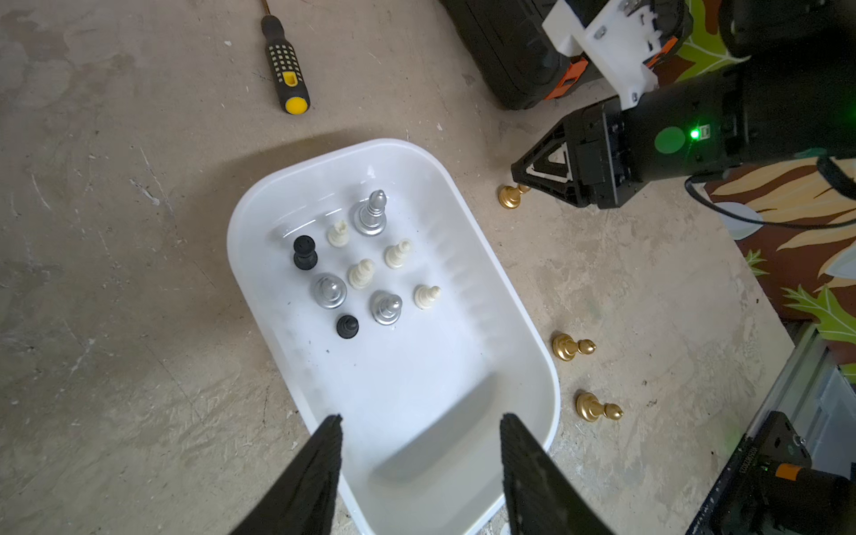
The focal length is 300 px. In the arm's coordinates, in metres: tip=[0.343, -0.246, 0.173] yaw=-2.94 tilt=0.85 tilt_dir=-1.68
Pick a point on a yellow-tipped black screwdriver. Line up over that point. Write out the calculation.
Yellow-tipped black screwdriver: at (292, 93)
Where the gripper would land: (359, 395)
Error right in the picture ≈ -0.075 m
Error up in the picture ≈ 0.227 m
Picture right, in the arm's axes = (cos(yaw), sin(yaw)) = (cos(-2.94), sin(-2.94)) = (-0.980, -0.200)
Picture up, in the arm's axes = (-sin(yaw), cos(yaw)) = (0.200, -0.980)
Move = error right * picture right + error up * picture up = -0.075 * (-0.980, -0.200) + 0.227 * (0.200, -0.980) = (0.119, -0.207) m
Target = tip + move = (0.343, -0.246) + (0.119, -0.207) = (0.462, -0.453) m
Length of the move = sqrt(0.119^2 + (-0.207)^2) = 0.239 m
Already lined up (within 0.02 m)? 0.239 >= 0.02, so no
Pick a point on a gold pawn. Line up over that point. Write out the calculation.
Gold pawn: at (593, 409)
Where the gripper would land: (359, 395)
Error right in the picture ≈ 0.223 m
Error up in the picture ≈ -0.016 m
Picture right, in the arm's axes = (cos(yaw), sin(yaw)) = (cos(-2.94), sin(-2.94)) = (-0.980, -0.200)
Picture up, in the arm's axes = (-sin(yaw), cos(yaw)) = (0.200, -0.980)
Move = error right * picture right + error up * picture up = 0.223 * (-0.980, -0.200) + (-0.016) * (0.200, -0.980) = (-0.222, -0.029) m
Target = tip + move = (0.343, -0.246) + (-0.222, -0.029) = (0.121, -0.275) m
Length of the move = sqrt((-0.222)^2 + (-0.029)^2) = 0.224 m
Already lined up (within 0.02 m)? 0.224 >= 0.02, so no
